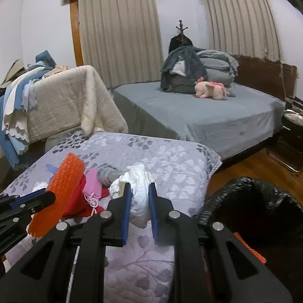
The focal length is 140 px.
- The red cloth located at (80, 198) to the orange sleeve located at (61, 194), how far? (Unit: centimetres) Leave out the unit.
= 9.8
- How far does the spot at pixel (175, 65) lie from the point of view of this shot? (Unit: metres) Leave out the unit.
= 1.221
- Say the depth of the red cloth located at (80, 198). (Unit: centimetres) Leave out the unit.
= 24.2
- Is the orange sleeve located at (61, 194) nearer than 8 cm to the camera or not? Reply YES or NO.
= NO
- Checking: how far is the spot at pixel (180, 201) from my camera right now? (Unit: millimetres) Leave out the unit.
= 269
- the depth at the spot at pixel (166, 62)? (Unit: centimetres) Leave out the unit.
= 128.5
